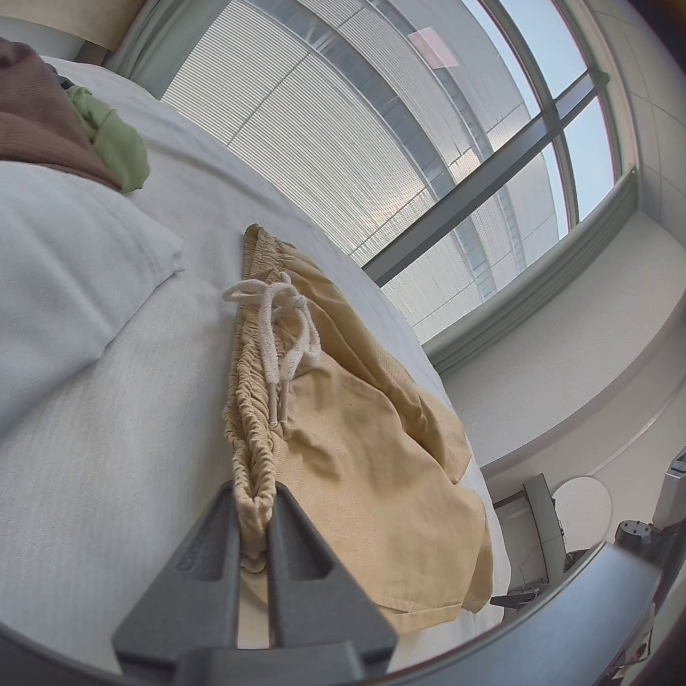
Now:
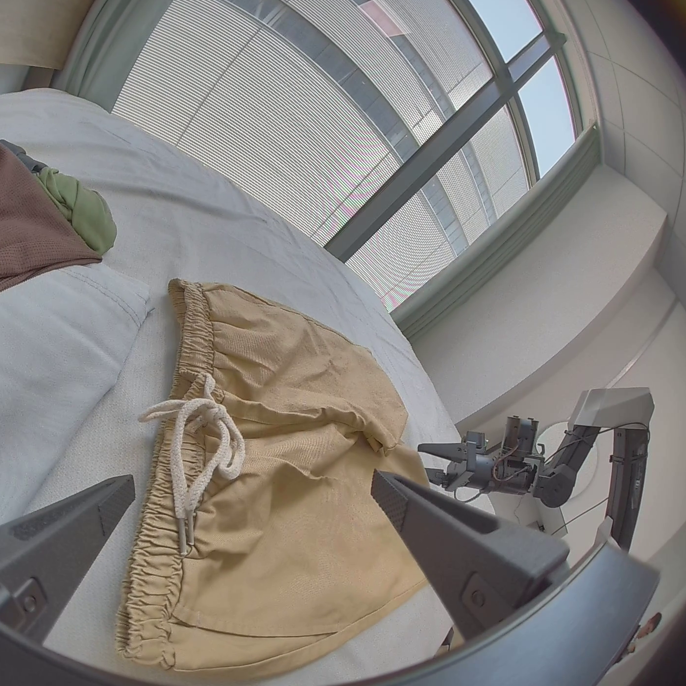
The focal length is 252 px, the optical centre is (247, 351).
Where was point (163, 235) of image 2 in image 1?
[205, 202]
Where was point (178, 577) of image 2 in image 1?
moved
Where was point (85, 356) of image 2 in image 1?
[49, 295]
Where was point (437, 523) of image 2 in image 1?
on the gripper
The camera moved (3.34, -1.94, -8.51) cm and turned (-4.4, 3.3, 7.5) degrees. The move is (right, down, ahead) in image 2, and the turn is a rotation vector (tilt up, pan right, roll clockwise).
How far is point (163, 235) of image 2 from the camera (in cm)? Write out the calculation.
In image 1: (205, 202)
Lens distortion: too large to triangulate
Depth by eye ~ 34.0 cm
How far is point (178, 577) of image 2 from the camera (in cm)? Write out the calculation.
In image 1: it moved, so can't triangulate
Depth by eye ~ 10.1 cm
